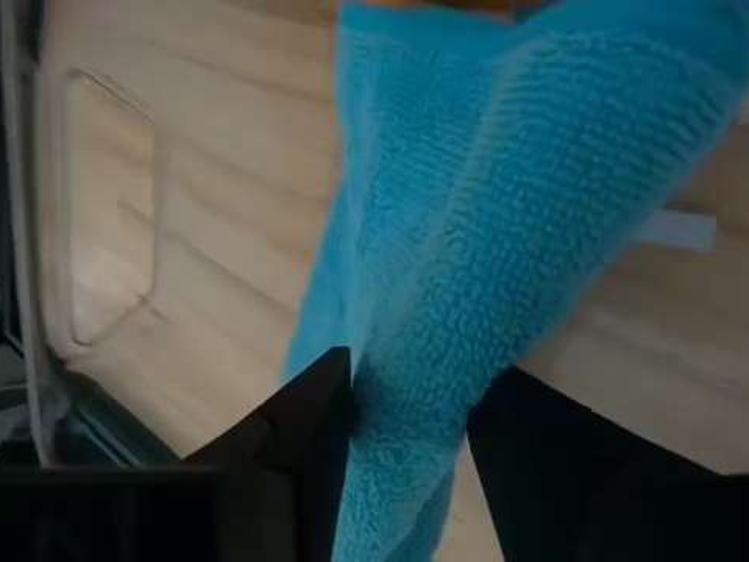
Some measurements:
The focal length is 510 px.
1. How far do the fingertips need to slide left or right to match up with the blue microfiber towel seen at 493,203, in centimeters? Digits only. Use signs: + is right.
1.0
